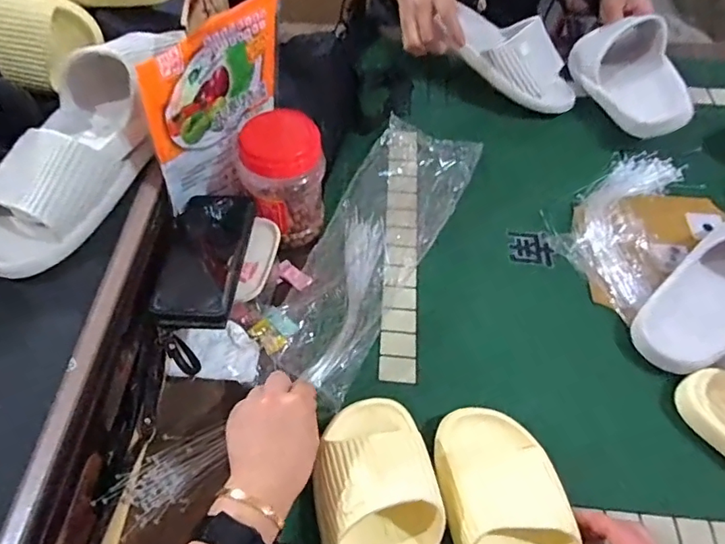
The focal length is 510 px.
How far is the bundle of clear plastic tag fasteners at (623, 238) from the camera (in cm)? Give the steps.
Edge pixels: (681, 168), (588, 283)
True size parallel to the image plane: about 18.5 cm
Size in pixels = sqrt((681 - 588)^2 + (283 - 168)^2) = 148 px
Depth = focal length * true size / size in pixels = 510 * 18.5 / 148 = 63.8 cm
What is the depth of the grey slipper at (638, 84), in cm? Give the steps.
Edge pixels: (610, 23), (650, 139)
True size parallel to the image plane: about 17.8 cm
Size in pixels = sqrt((650 - 610)^2 + (139 - 23)^2) = 123 px
Depth = focal length * true size / size in pixels = 510 * 17.8 / 123 = 73.8 cm
